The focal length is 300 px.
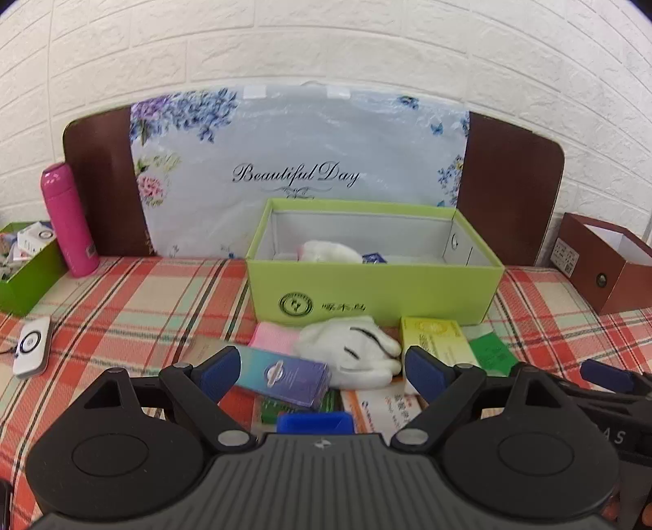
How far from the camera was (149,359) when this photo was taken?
28.2cm

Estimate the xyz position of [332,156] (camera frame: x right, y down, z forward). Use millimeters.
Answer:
(15, -158, 379)

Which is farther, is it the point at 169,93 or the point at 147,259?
the point at 147,259

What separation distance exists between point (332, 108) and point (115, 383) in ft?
1.225

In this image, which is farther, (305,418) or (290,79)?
(290,79)

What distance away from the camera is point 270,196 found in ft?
1.353

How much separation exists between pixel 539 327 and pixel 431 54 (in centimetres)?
40.7

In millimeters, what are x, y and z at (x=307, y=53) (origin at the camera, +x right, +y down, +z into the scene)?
(-19, -293, 320)

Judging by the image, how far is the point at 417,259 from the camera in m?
0.457

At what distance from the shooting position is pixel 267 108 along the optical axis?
34.2cm

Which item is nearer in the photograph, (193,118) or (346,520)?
(346,520)

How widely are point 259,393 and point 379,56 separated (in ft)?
1.373

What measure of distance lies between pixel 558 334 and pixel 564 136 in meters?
0.344

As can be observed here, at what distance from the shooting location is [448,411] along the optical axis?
0.216ft

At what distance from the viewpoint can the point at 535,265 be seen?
1.575 feet

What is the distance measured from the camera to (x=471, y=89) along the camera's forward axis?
1.116 ft

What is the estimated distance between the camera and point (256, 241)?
32.1 cm

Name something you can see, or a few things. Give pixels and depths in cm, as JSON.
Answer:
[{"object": "stiff lime box", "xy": [372, 293], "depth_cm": 30.8}, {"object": "fluffy white glove", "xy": [350, 350], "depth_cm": 26.0}]
